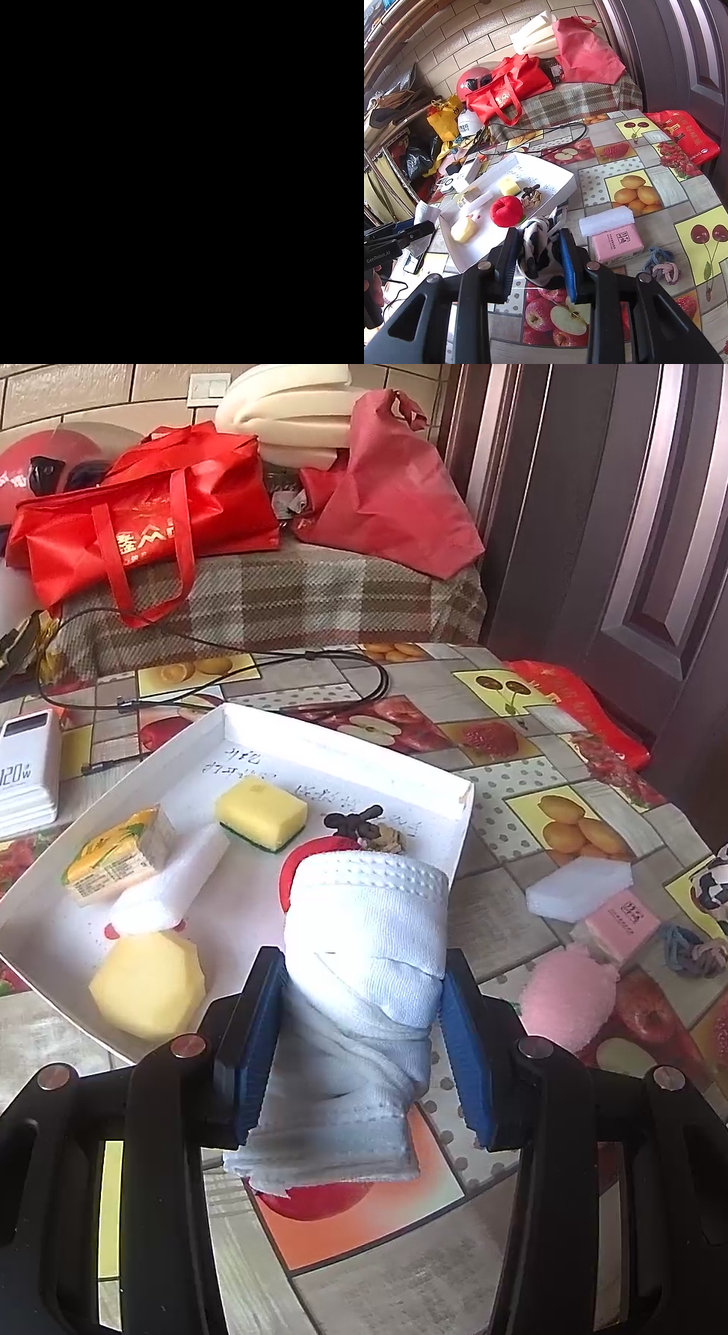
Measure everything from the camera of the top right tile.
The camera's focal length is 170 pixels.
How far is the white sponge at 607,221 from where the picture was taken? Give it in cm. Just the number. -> 25.4
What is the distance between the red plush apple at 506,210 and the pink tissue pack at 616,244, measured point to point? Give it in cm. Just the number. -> 21.3
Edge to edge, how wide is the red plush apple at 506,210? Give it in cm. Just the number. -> 6.9
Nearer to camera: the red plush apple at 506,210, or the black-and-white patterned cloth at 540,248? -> black-and-white patterned cloth
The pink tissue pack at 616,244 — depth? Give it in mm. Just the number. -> 228
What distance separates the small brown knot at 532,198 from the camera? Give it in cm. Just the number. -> 36.8
